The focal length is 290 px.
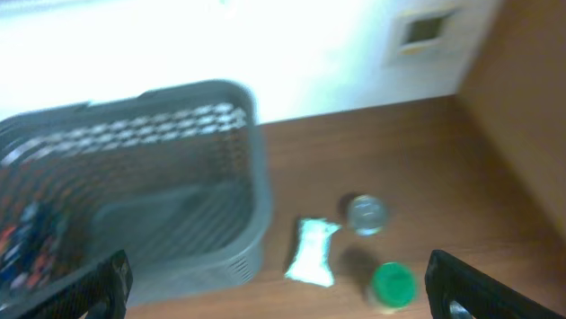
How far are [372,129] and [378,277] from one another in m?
0.40

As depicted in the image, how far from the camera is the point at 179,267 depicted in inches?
12.39

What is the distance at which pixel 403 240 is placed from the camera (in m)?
0.58

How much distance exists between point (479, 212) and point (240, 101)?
0.54 metres

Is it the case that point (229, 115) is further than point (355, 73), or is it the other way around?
point (355, 73)

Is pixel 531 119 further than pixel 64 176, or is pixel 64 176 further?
pixel 531 119

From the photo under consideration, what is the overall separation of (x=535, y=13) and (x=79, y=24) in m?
0.86

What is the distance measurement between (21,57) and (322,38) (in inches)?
23.77

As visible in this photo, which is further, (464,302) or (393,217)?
(393,217)

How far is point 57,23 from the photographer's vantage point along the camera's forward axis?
0.52 meters

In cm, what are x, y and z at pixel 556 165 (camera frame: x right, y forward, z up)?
(52.9, 56.5, -1.2)

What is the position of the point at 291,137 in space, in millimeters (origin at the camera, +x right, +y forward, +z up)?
(22, 758, 56)

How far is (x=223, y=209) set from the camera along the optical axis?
61.9cm

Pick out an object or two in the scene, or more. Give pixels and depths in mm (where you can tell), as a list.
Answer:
- pale mint packet (311, 252): 546 mm
- small clear jar (367, 214)
- green-capped bottle (393, 285): 458 mm

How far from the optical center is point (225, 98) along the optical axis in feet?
1.59

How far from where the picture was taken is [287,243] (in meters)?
0.59

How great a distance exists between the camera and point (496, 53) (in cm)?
65.6

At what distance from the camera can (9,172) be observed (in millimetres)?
464
